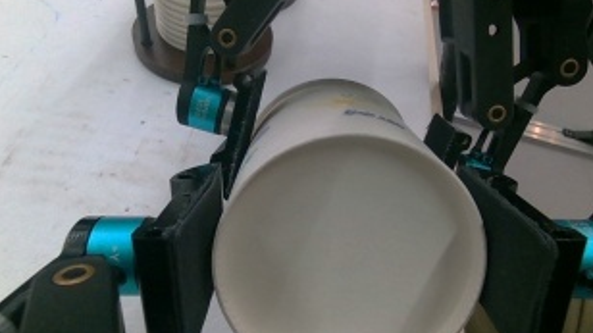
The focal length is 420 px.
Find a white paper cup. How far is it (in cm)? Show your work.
Pixel: (349, 249)
Opposite edges: (233, 192), (479, 292)
Span in pixels = √((479 - 233)² + (292 - 192)²) = 266 px
Actual span ≈ 5.4 cm
Depth = focal length · actual span / span in pixels = 420 · 5.4 / 266 = 8.5 cm
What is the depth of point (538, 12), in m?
0.120
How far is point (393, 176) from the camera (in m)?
0.080
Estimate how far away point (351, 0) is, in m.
0.405
